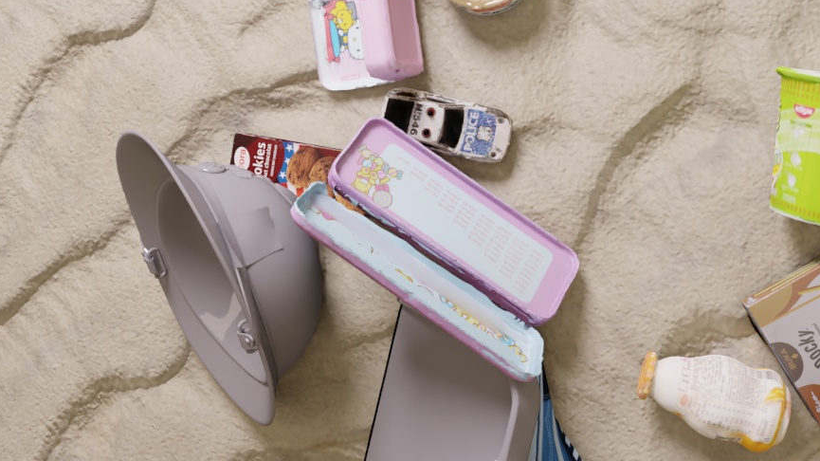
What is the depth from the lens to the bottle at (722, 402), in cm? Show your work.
Opposite edges: (639, 373), (789, 418)
Physical span parallel to the image plane ≈ 12.0 cm
Apparent span = √((789 - 639)² + (418 - 373)²) = 157 px
Focal length ≈ 870 px
Depth = focal length × physical span / apparent span = 870 × 12.0 / 157 = 66.5 cm
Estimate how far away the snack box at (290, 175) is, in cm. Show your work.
Opposite edges: (235, 135), (363, 212)
Physical span parallel to the image plane ≈ 12.9 cm
Apparent span = √((363 - 235)² + (212 - 135)²) = 149 px
Depth = focal length × physical span / apparent span = 870 × 12.9 / 149 = 75.3 cm
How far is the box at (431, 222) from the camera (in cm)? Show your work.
Opposite edges: (298, 196), (541, 367)
Physical span parallel to the image plane ≈ 22.7 cm
Apparent span = √((541 - 298)² + (367 - 196)²) = 297 px
Depth = focal length × physical span / apparent span = 870 × 22.7 / 297 = 66.5 cm
